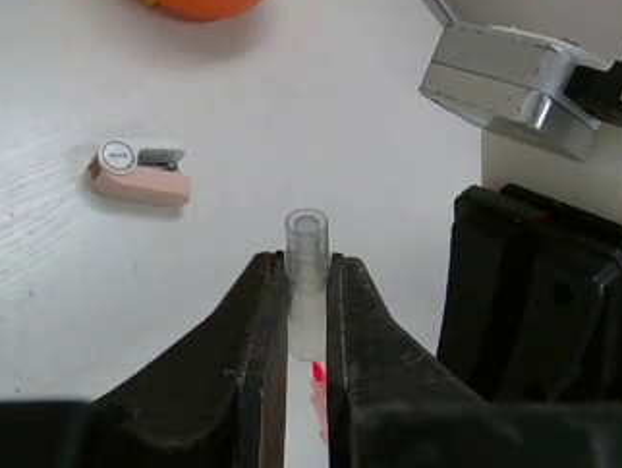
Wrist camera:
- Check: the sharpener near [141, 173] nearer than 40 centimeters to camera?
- no
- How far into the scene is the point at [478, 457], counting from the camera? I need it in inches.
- The point at [478, 457] sits 1.3 inches from the camera.
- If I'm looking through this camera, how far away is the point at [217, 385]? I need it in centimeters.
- From the viewpoint of this photo, the point at [217, 385] is 8.5 centimeters away.
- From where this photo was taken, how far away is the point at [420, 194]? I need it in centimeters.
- The distance between the lens and the point at [420, 194] is 65.4 centimeters.
